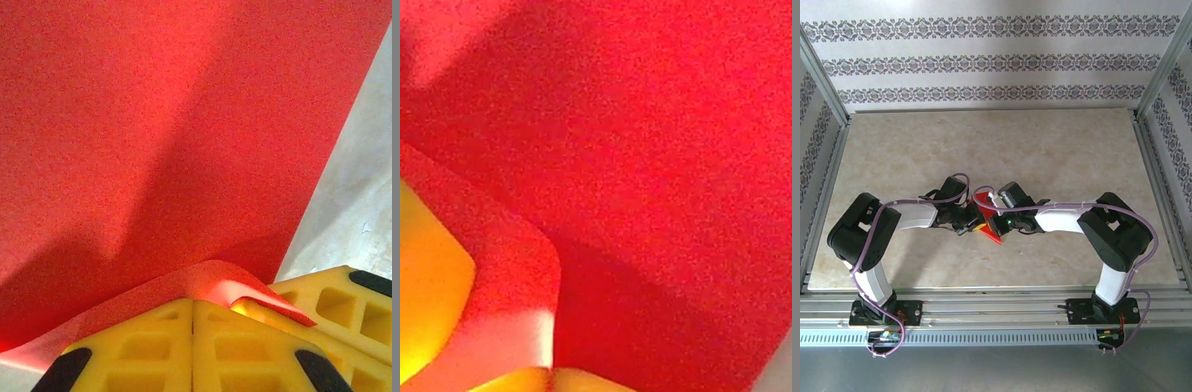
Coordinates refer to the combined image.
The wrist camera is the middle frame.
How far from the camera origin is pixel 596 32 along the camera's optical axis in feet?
0.33

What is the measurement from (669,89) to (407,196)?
0.148 ft

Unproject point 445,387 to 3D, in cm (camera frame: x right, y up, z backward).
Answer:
(-2.5, -3.1, -10.2)

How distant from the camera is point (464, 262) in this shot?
94mm

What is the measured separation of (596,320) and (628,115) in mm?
32

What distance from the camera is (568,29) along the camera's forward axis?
10.0cm

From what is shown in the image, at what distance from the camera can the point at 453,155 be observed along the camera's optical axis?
0.10m

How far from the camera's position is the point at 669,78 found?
0.10 metres

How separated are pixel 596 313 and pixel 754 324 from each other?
2.3 centimetres

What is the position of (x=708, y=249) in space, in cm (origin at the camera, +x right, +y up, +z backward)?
(1.6, -0.8, -9.3)

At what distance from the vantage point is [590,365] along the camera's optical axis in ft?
0.32

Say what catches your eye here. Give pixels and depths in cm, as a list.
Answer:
- sheet (706, 47): 9.5 cm

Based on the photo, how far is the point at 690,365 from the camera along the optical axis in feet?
0.30

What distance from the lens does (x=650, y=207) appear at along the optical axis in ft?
0.31
